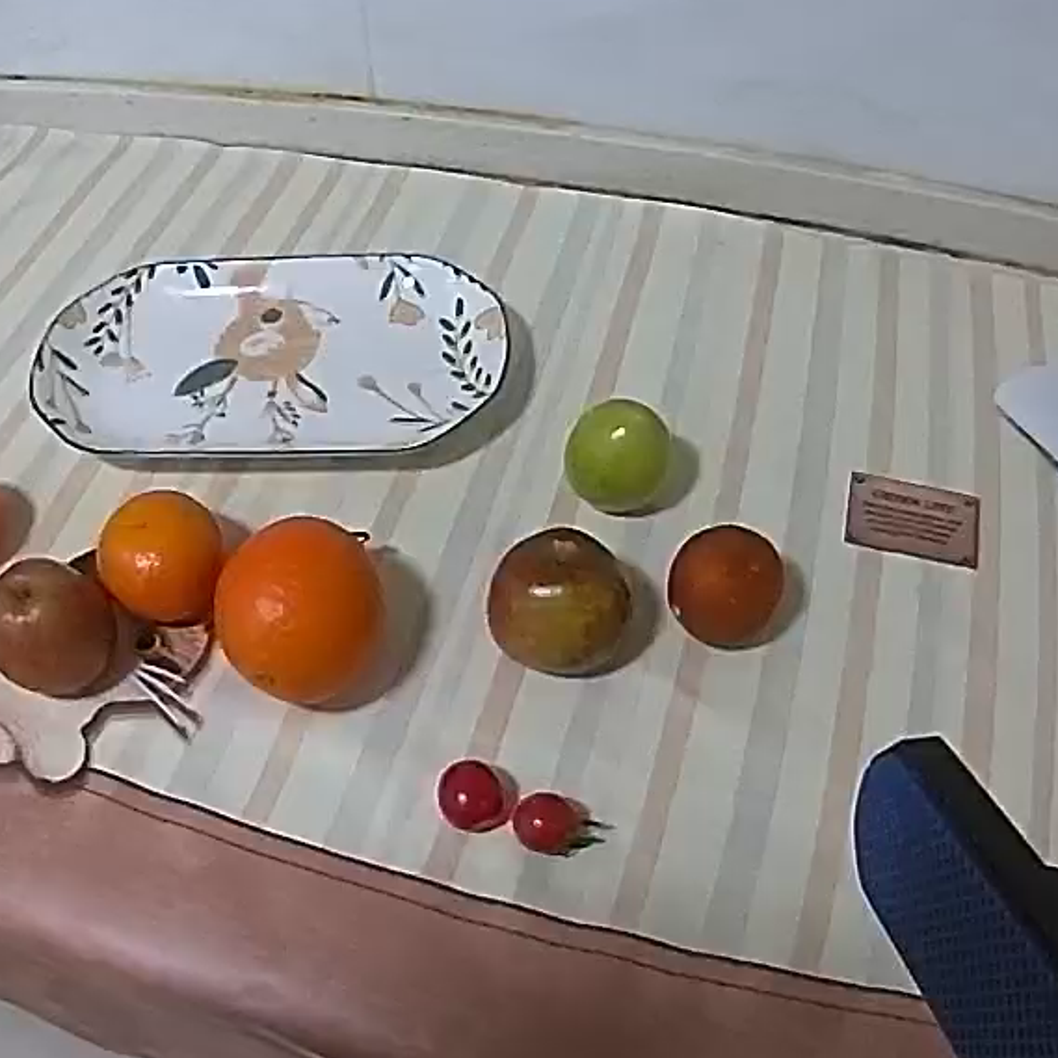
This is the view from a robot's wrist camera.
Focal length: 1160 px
please estimate depth for the plate @ (298,350)
Answer in centimetres.
about 66.9cm
How wide does the hand have to open to take the big orange @ (298,601) (centimetres)?
about 7.4cm
What's the real length of the plate @ (298,350), longest dimension (centimetres)?
about 27.7cm
